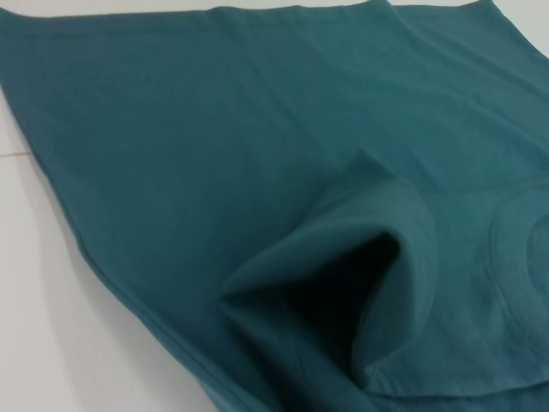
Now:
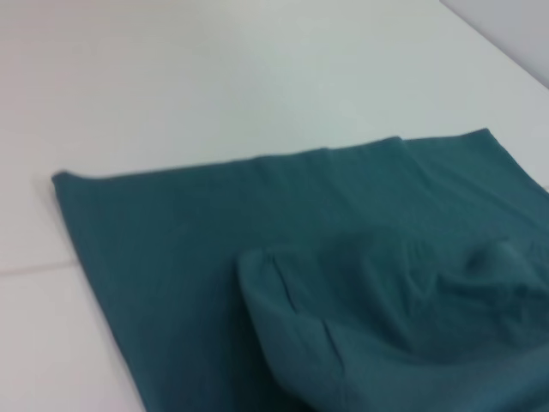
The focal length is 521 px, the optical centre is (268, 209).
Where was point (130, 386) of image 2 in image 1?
[83, 294]
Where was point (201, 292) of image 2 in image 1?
[176, 193]
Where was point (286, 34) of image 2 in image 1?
out of view
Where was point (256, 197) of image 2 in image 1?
[248, 95]
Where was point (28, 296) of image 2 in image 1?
out of view
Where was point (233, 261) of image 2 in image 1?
[217, 161]
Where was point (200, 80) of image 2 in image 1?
out of view
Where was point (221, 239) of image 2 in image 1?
[204, 138]
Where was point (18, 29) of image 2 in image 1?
out of view
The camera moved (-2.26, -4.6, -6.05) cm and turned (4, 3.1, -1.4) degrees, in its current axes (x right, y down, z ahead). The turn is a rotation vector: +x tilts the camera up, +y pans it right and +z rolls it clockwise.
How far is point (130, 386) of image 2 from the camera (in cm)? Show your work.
Same point in image 1: (83, 294)
Lens distortion: small
Without the rotation = (83, 294) rotated by (-4, -3.1, 1.4) degrees = (45, 329)
Disparity in x = 45 − 130 = -85 px
Pixels from centre = 45 − 268 = -223 px
Depth = (focal length × move right − pixels from centre × move ahead) / disparity = (521 × (-2.26) − (-223) × (-6.05)) / (-85) = (-1177.46 − 1349.15) / (-85) = -2526.61 / (-85) = 29.7 cm
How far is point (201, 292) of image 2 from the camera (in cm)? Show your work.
Same point in image 1: (176, 193)
Lens distortion: small
Without the rotation = (176, 193) rotated by (-4, -3.1, 1.4) degrees = (147, 227)
Disparity in y = 227 − 292 = -65 px
Pixels from centre = 227 − 209 = 18 px
Depth = (focal length × move down − pixels from centre × move ahead) / disparity = (521 × (-4.6) − 18 × (-6.05)) / (-65) = (-2396.6 − (-108.9)) / (-65) = -2287.7 / (-65) = 35.2 cm
